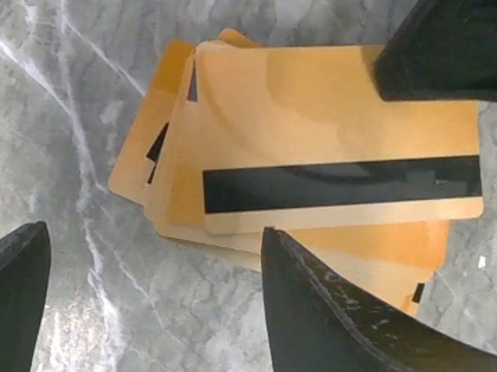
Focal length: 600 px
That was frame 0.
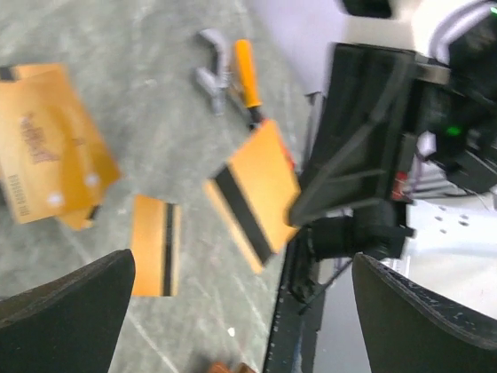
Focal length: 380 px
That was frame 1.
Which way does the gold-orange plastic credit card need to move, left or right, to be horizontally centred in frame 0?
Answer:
left
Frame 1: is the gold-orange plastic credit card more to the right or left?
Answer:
left
